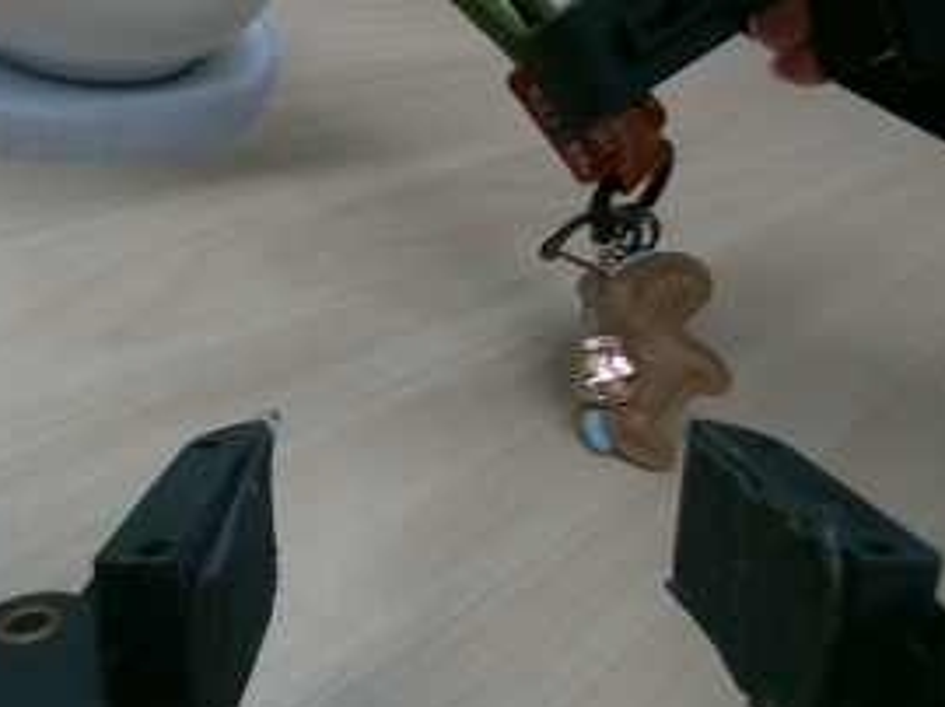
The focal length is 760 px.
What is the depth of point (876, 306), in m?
0.303
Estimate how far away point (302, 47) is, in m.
0.337
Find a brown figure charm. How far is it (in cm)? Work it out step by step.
Pixel: (649, 365)
Edges: (654, 253), (654, 467)
Size in pixels = 467 - 253 = 214 px
Real size ≈ 5.6 cm
Distance = focal length · real size / size in pixels = 760 · 5.6 / 214 = 19.9 cm
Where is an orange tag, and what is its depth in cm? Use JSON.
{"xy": [614, 148], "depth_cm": 17.2}
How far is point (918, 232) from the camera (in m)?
0.367
